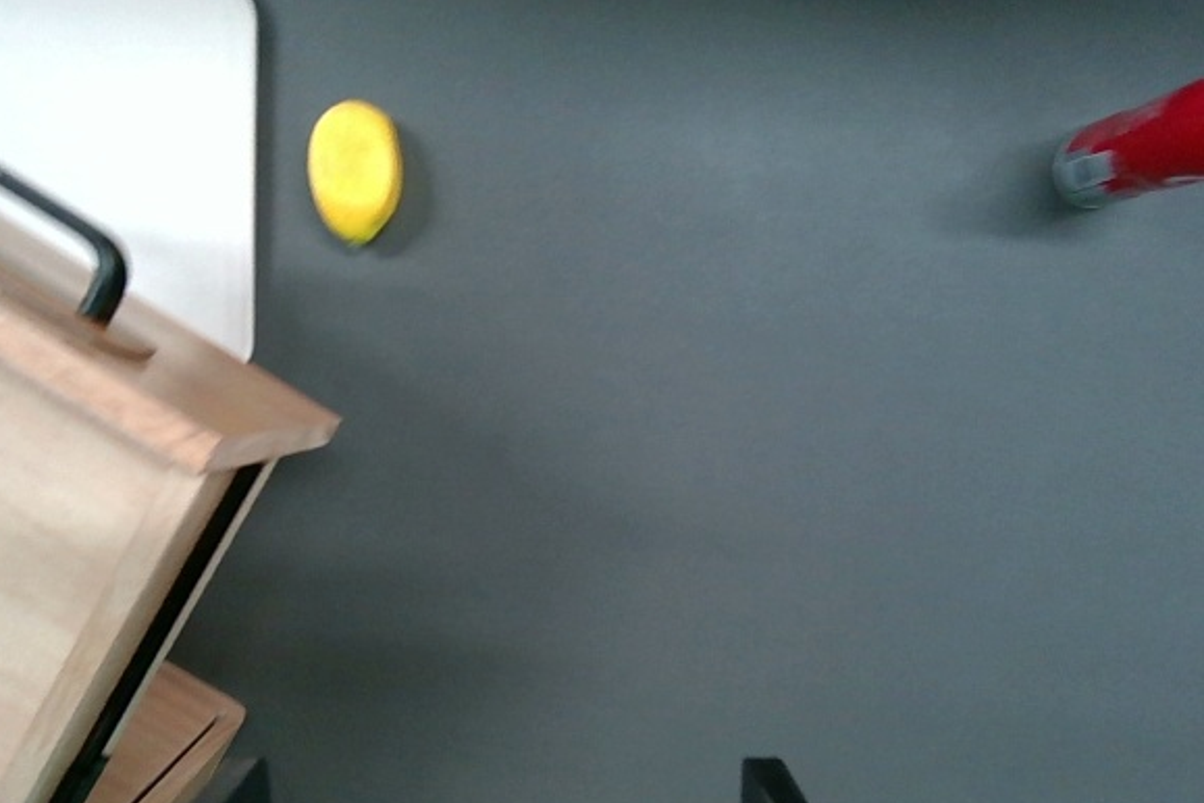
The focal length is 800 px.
Input: If a robot asked for the item further right, in the camera's view, chose wrongly, which did it take, the red bottle seen at (x=1136, y=144) or the yellow lemon?
Output: the yellow lemon
Input: If this photo were flipped left-to-right, would the red bottle seen at (x=1136, y=144) be to the right or left of the yellow lemon?
Output: left
